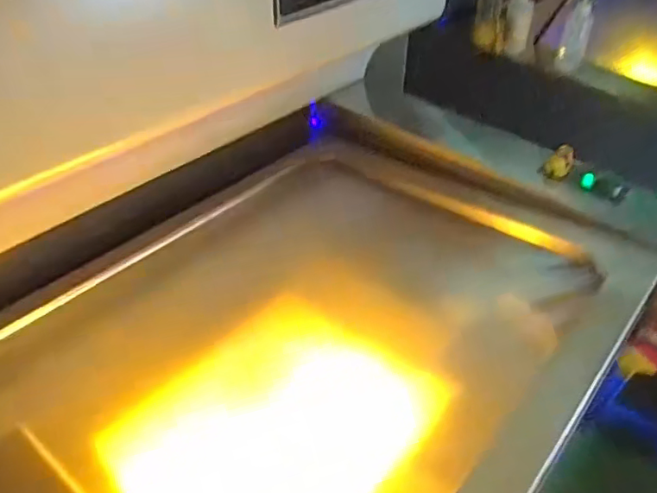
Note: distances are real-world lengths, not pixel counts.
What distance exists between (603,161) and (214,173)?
3.771 ft

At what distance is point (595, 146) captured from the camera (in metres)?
1.624

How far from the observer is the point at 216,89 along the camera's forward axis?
32.20 inches

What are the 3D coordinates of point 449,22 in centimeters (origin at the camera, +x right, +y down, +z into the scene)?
(39.6, -71.4, 177.7)

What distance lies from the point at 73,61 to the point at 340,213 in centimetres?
63.9

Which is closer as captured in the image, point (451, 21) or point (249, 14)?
point (249, 14)

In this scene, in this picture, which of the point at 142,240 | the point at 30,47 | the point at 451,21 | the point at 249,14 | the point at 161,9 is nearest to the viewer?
the point at 30,47

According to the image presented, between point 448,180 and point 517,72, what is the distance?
2.270 feet

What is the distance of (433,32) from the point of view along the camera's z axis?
1.820 metres

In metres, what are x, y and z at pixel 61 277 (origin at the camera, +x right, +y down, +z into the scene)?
(-0.511, 0.064, 1.111)

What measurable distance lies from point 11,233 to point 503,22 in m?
1.432

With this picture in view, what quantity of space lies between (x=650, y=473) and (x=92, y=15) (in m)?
1.807

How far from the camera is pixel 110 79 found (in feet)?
2.333

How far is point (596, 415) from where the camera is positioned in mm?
1620

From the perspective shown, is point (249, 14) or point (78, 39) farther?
point (249, 14)

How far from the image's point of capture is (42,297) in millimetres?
1082

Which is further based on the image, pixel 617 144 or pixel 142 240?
pixel 617 144

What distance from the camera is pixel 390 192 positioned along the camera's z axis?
1.236 m

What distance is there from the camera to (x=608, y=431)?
1605 millimetres

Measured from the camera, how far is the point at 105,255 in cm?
116.7

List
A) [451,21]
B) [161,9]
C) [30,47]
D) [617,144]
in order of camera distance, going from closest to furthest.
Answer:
[30,47] < [161,9] < [617,144] < [451,21]

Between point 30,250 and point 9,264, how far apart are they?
1.67 inches

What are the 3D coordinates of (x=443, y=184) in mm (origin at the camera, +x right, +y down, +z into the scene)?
(276, -145, 1280)
